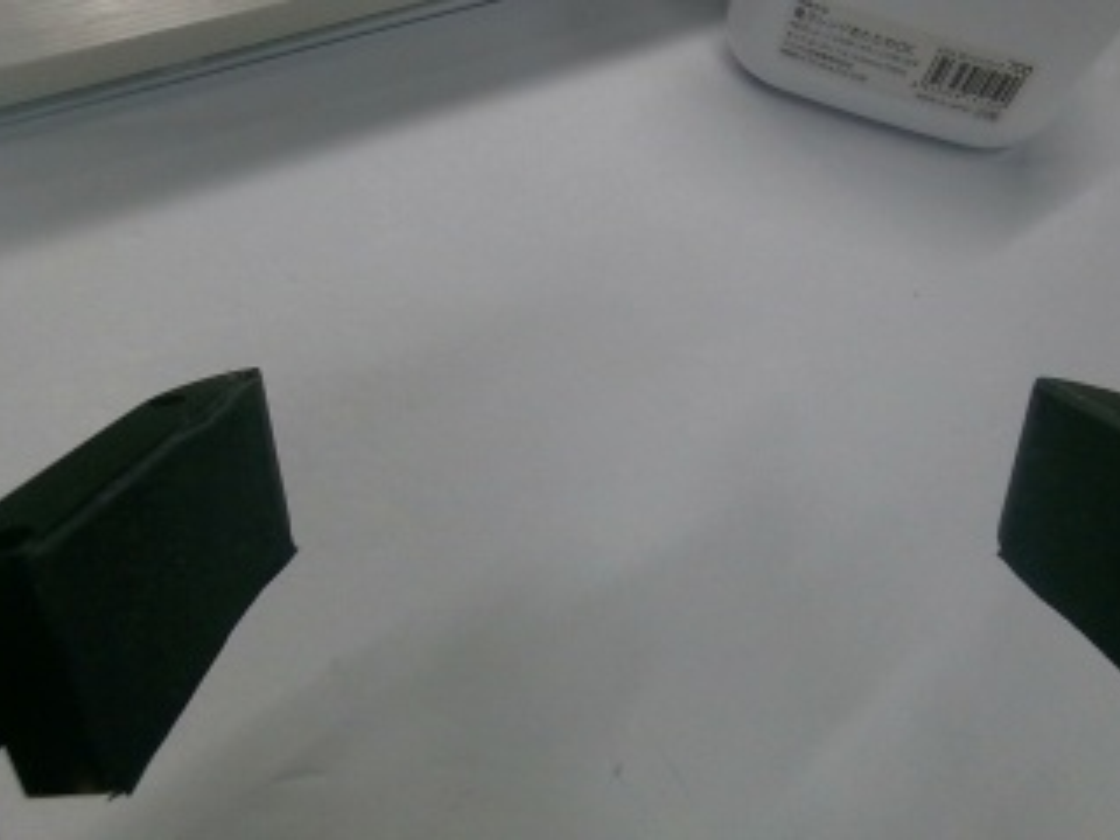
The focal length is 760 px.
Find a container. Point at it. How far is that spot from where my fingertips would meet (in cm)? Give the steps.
Where the fingertips would meet: at (659, 433), depth: about 11.2 cm
Container: at (953, 68), depth: about 21.8 cm
Forward = object depth - fingertip depth = 21.8 - 11.2 = 10.6 cm
Right of the fingertips: about 9.4 cm
Down from the fingertips: about -10.4 cm
Distance = sqrt(forward^2 + right^2 + down^2) = sqrt(10.6^2 + 9.4^2 + (-10.4)^2) = 17.6 cm
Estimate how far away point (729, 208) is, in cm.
20.6
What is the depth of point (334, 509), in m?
0.141
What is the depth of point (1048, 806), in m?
0.127
